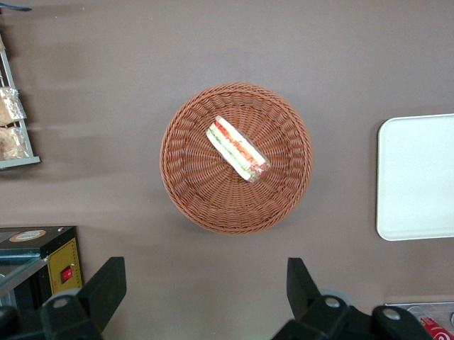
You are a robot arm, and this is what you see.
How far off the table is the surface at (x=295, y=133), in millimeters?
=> 44 mm
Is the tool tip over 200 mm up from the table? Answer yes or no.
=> yes
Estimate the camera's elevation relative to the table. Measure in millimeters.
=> 577 mm
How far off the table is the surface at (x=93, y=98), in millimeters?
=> 0 mm
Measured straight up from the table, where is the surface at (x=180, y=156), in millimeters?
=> 19 mm
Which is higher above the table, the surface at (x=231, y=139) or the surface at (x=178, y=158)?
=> the surface at (x=231, y=139)
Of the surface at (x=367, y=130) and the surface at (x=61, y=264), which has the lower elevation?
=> the surface at (x=367, y=130)
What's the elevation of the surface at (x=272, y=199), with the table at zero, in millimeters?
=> 20 mm
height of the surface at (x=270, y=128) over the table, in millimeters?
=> 15 mm
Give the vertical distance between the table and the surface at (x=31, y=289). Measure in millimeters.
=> 141 mm
